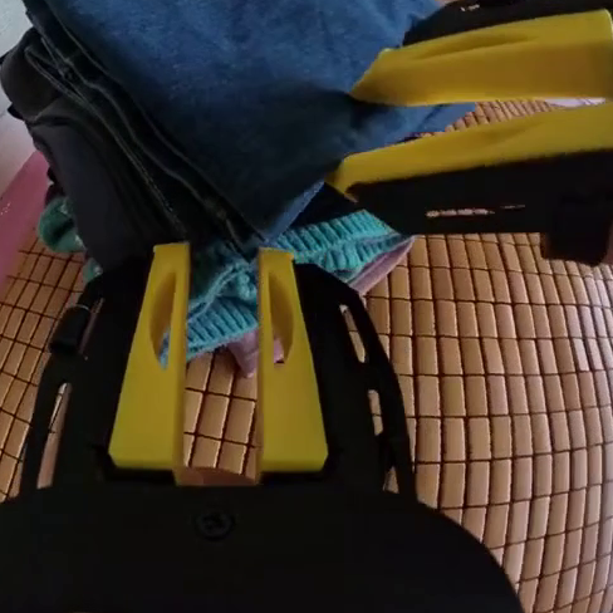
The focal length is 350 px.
(1) Give me the depth of pixel (3, 162). I need it in centimetres. Leave out the unit.
Solution: 40.4
(2) Need depth of pixel (73, 266) from the camera. I need it in centimetres. Leave out the unit.
Solution: 38.1
(3) Are the camera and pixel (215, 401) separated by more than 82 cm? Return a boolean.
Solution: false
(4) Estimate the camera's range to pixel (44, 307). I need it in centimetres. Leave out the unit.
Solution: 35.3
(5) If I'm looking through this camera, how far away is pixel (295, 398)? I need it in centimetres. Leave out the unit.
Solution: 7.9
(6) Camera-to-pixel (495, 485) range? I need it in centimetres. Leave out the unit.
Solution: 32.1
(7) Pixel (305, 462) is how far from the camera? I need it in centimetres. Leave out the unit.
Solution: 6.9
(8) Please compute the straight-line distance between pixel (215, 401) and pixel (495, 485). I need it in centimetres. Leave out the unit.
Solution: 29.8
